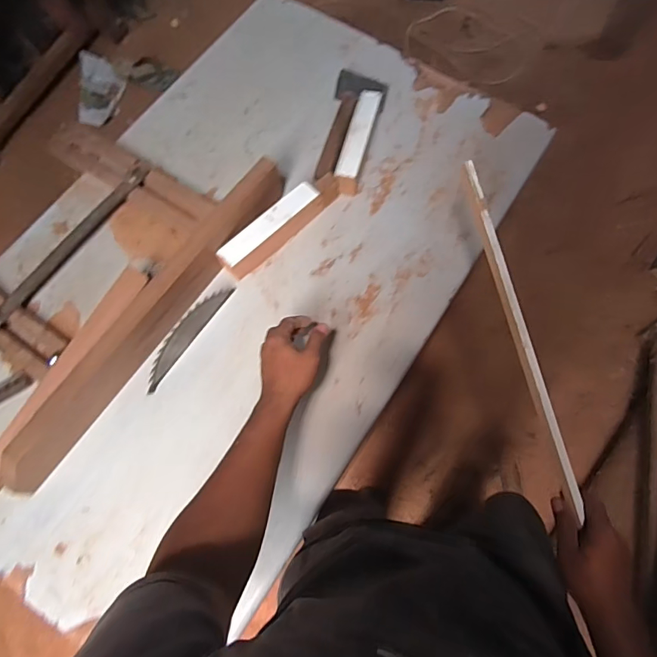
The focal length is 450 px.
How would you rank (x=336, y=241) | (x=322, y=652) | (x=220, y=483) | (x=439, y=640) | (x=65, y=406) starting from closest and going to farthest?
(x=322, y=652) → (x=439, y=640) → (x=220, y=483) → (x=65, y=406) → (x=336, y=241)

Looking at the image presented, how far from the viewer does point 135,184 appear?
871 millimetres

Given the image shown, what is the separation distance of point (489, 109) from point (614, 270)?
111.2 centimetres

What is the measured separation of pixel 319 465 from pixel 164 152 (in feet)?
2.242

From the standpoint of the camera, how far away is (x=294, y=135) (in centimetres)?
94.5

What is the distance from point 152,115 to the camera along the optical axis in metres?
0.947

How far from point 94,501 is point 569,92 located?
6.733 feet

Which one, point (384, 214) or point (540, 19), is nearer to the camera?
point (384, 214)

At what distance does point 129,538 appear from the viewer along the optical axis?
26.21 inches

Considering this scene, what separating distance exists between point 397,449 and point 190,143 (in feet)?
3.319

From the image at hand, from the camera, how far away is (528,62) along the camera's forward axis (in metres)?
1.763

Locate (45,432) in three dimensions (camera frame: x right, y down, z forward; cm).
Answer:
(-39.8, 14.8, 64.5)

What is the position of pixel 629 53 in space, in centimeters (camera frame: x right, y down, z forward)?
(113.9, -103.3, 168.9)

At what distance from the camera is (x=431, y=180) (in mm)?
879

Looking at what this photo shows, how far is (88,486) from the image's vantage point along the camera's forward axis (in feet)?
2.238

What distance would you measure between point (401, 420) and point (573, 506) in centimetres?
89.6

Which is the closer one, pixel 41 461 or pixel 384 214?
pixel 41 461

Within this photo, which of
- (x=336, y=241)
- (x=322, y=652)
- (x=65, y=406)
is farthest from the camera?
(x=336, y=241)

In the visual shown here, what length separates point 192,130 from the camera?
939mm

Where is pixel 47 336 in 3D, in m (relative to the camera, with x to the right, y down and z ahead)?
(-0.473, 0.015, 0.781)

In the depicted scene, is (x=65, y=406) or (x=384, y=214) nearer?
(x=65, y=406)

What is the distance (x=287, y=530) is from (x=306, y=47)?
956 millimetres

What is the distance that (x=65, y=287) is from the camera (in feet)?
2.710
